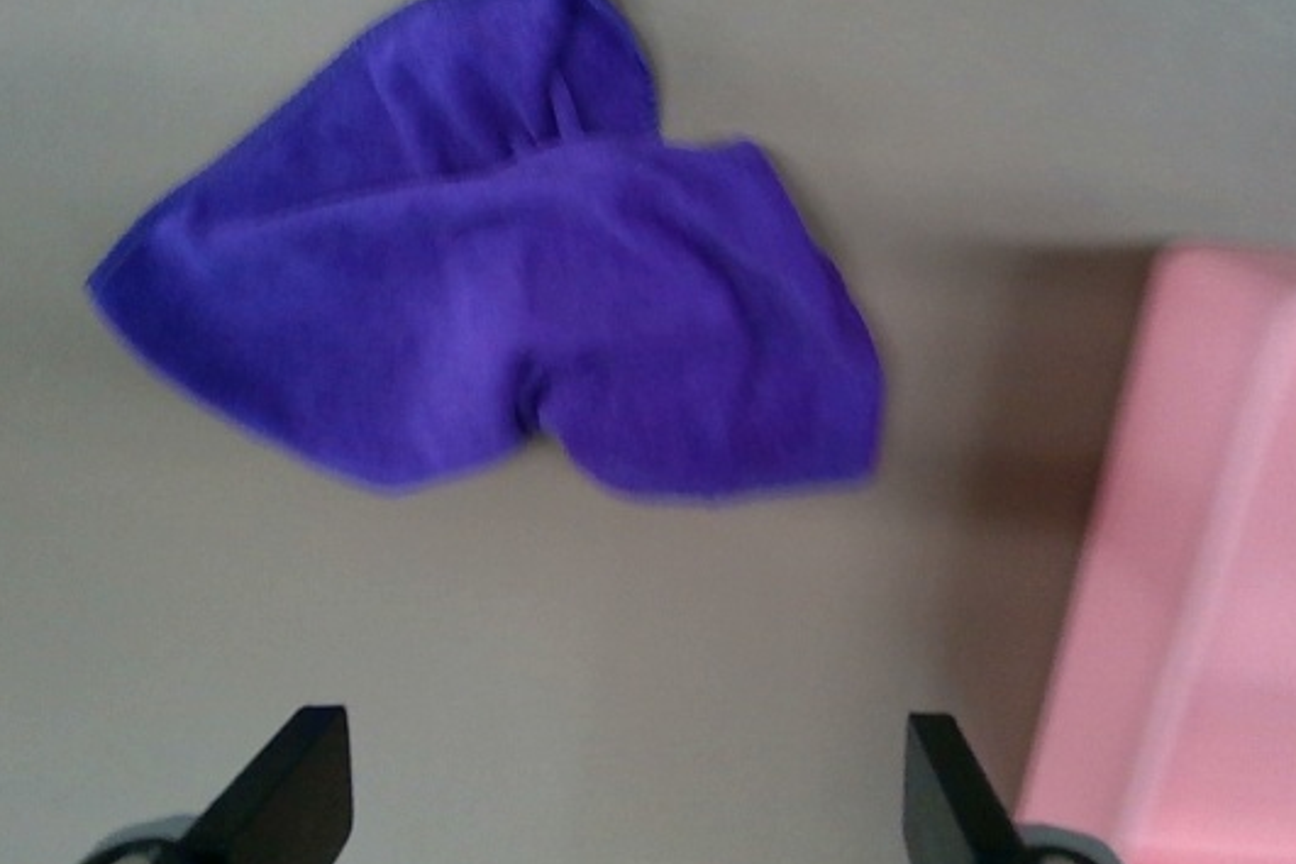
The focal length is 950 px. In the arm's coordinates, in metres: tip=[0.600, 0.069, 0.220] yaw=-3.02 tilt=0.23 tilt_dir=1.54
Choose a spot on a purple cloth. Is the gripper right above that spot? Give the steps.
Purple cloth: pixel (457, 255)
Spot straight below the gripper: (684, 360)
Offset right in the picture ~ -0.085 m
Offset up in the picture ~ 0.039 m
Picture right, in the arm's axes = (cos(yaw), sin(yaw)) = (cos(-3.02), sin(-3.02)) = (-0.993, -0.121)
Picture up, in the arm's axes = (-sin(yaw), cos(yaw)) = (0.121, -0.993)
Move = offset right * picture right + offset up * picture up = -0.085 * (-0.993, -0.121) + 0.039 * (0.121, -0.993) = (0.089, -0.028) m
New position = tip + move = (0.600, 0.069) + (0.089, -0.028) = (0.689, 0.041) m
Distance to move = sqrt(0.089**2 + (-0.028)**2) = 0.093 m
Lined up (within 0.02 m)? 0.093 >= 0.02, so no
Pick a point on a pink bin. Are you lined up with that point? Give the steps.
Pink bin: pixel (1260, 706)
Spot straight below the gripper: (684, 360)
Offset right in the picture ~ 0.258 m
Offset up in the picture ~ -0.171 m
Picture right, in the arm's axes = (cos(yaw), sin(yaw)) = (cos(-3.02), sin(-3.02)) = (-0.993, -0.121)
Picture up, in the arm's axes = (-sin(yaw), cos(yaw)) = (0.121, -0.993)
Move = offset right * picture right + offset up * picture up = 0.258 * (-0.993, -0.121) + (-0.171) * (0.121, -0.993) = (-0.277, 0.139) m
New position = tip + move = (0.600, 0.069) + (-0.277, 0.139) = (0.323, 0.208) m
Distance to move = sqrt((-0.277)**2 + 0.139**2) = 0.310 m
Lined up (within 0.02 m)? 0.310 >= 0.02, so no
